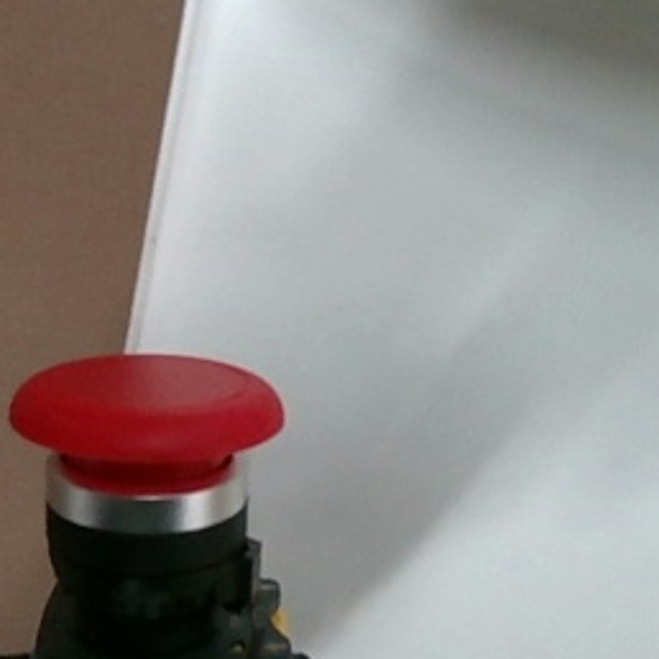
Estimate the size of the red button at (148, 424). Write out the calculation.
Physical span ≈ 3.8 cm
Opposite edges: (14, 424), (282, 424)
Span in the image = 282 - 14 = 268 px
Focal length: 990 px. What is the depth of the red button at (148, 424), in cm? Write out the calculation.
Depth = focal length * physical span / span in the image = 990 * 3.8 / 268 = 14.0 cm
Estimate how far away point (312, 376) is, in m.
0.20
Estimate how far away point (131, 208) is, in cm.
32.2
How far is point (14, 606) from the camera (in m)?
0.35
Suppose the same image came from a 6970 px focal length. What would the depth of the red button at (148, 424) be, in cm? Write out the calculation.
Depth = focal length * physical span / span in the image = 6970 * 3.8 / 268 = 98.8 cm
